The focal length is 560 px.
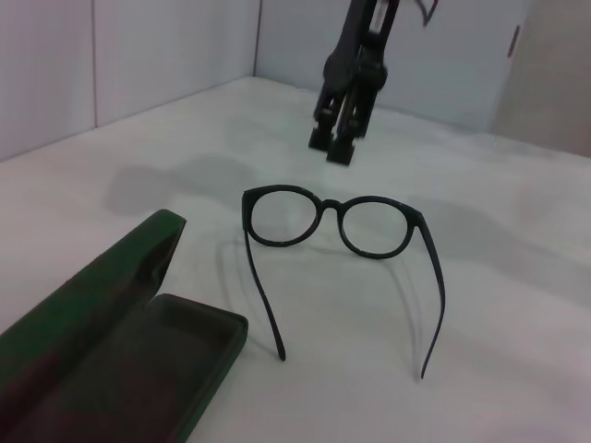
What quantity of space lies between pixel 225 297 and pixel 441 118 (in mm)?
589

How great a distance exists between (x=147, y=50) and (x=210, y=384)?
0.488m

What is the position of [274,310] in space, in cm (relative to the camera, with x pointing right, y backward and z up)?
(-1.0, -39.5, -6.1)

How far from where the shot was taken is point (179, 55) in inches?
29.39

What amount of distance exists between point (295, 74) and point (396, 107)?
178mm

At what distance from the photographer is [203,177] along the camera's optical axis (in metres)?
0.573

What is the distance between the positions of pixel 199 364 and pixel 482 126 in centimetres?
67.5

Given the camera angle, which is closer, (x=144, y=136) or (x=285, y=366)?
(x=285, y=366)

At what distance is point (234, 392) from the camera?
32.2 cm

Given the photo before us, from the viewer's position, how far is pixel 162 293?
376 mm

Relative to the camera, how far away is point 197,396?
30.5cm

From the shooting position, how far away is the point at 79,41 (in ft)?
1.881

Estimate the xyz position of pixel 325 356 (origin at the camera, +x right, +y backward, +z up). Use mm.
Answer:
(23, -359, -85)

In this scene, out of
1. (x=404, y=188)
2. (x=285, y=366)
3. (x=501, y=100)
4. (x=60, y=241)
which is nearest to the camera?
(x=285, y=366)

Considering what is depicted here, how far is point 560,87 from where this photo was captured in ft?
2.870

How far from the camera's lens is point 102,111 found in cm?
64.0

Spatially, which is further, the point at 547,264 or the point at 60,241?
the point at 547,264

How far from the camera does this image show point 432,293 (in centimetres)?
44.0

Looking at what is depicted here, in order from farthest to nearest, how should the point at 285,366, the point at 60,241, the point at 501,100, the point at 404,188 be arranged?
the point at 501,100 → the point at 404,188 → the point at 60,241 → the point at 285,366

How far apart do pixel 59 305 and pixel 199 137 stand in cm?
44.4

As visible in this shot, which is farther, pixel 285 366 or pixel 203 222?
pixel 203 222

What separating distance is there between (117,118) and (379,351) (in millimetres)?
450

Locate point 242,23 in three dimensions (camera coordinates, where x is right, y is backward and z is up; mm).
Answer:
(-73, -875, 311)
